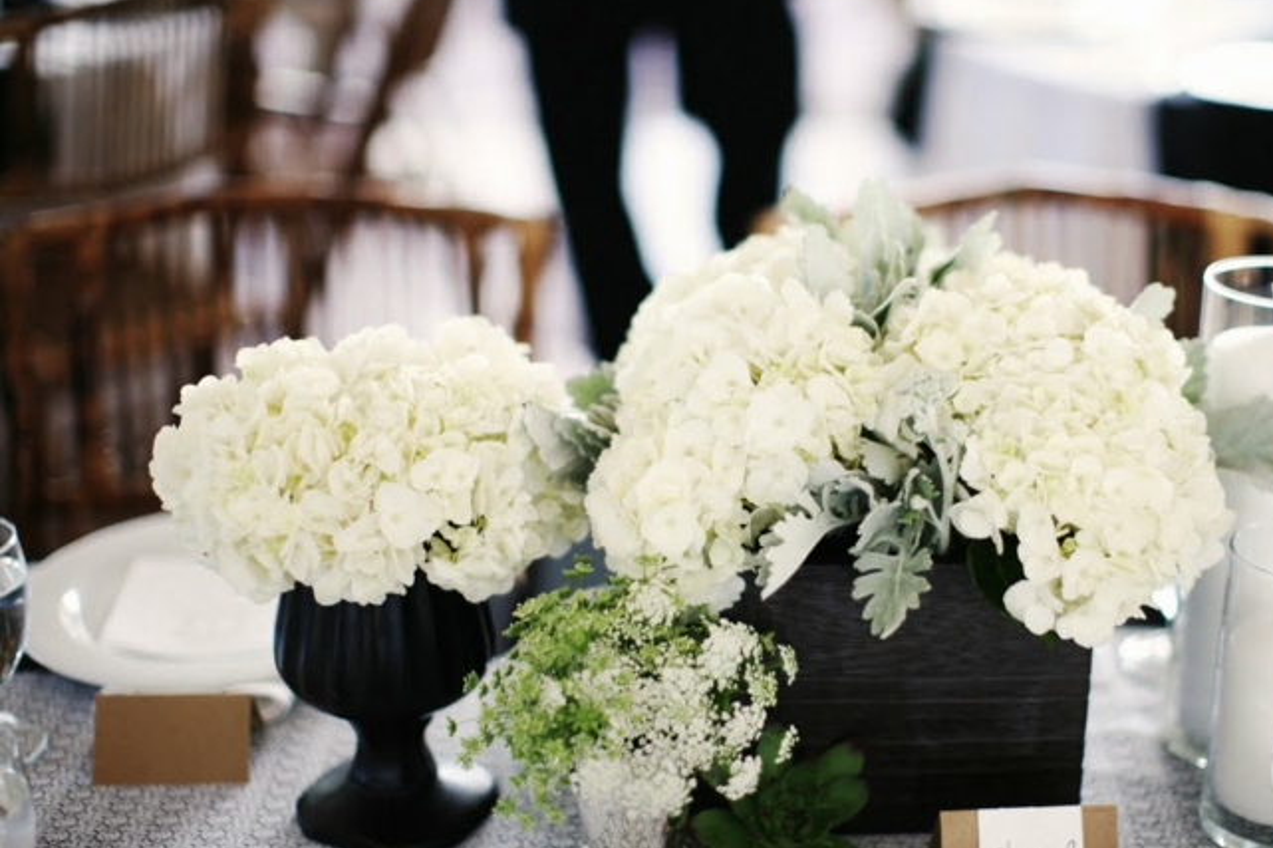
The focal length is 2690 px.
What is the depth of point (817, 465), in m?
1.31
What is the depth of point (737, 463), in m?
1.30
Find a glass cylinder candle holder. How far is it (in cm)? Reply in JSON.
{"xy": [1248, 368], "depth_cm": 145.4}
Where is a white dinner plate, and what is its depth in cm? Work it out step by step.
Position in the image: (88, 608)
Edges: (30, 574), (275, 680)
Span in pixels = sqrt((275 - 30)**2 + (680 - 574)**2) = 267 px
True span ~ 15.8 cm
Distance = focal length * true span / span in pixels = 2690 * 15.8 / 267 = 159.2 cm
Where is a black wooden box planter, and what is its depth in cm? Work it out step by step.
Position in the image: (932, 698)
Edges: (733, 610), (1083, 765)
Span in pixels = sqrt((1083 - 733)**2 + (765 - 610)**2) = 383 px
True span ~ 19.9 cm
Distance = focal length * true span / span in pixels = 2690 * 19.9 / 383 = 139.8 cm
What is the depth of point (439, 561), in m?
1.34
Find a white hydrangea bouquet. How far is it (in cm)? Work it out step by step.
Position in the image: (906, 427)
Edges: (578, 392), (1210, 463)
Span in pixels = sqrt((1210 - 578)**2 + (463 - 392)**2) = 636 px
True span ~ 31.0 cm
Distance = focal length * true span / span in pixels = 2690 * 31.0 / 636 = 131.1 cm
